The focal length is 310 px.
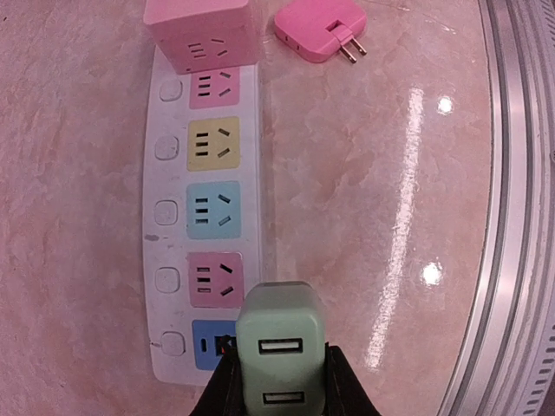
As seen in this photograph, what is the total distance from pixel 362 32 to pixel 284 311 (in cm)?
23.3

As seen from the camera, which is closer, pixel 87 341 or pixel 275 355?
pixel 275 355

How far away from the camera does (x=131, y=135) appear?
0.22m

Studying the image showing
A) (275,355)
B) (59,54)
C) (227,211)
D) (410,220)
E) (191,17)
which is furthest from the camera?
(59,54)

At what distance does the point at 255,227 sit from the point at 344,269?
70mm

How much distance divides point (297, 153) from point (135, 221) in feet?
0.43

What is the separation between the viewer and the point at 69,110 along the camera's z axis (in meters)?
0.23

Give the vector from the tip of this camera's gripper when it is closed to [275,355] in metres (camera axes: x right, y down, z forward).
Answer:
(-0.002, -0.010, -0.015)

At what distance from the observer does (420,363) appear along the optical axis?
0.19m

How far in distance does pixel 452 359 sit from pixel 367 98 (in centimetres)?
21.1

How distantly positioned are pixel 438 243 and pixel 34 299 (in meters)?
0.35

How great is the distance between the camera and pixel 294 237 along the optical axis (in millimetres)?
207

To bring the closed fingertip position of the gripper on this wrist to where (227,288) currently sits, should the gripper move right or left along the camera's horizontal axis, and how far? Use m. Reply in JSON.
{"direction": "left", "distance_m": 0.031}

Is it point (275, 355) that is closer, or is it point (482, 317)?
point (275, 355)

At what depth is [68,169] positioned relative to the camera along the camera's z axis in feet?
0.73

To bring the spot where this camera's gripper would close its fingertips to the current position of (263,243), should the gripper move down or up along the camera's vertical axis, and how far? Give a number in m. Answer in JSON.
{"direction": "up", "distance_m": 0.030}

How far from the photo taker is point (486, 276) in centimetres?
19.5

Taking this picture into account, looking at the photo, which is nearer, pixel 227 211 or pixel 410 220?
pixel 227 211

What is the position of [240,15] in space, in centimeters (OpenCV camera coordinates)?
(-2.0, -10.1, 13.8)

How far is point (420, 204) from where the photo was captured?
0.668 feet

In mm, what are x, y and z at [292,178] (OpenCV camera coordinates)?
(10, -20, 210)

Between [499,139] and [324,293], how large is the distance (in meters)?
0.19

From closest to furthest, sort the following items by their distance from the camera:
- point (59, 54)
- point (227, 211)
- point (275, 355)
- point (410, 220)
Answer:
1. point (275, 355)
2. point (227, 211)
3. point (410, 220)
4. point (59, 54)

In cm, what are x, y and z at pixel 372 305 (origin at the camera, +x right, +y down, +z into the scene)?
(6.5, 6.7, 19.9)

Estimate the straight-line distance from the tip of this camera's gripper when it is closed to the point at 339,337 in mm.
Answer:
119

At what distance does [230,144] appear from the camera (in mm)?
184

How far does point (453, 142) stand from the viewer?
20.7 cm
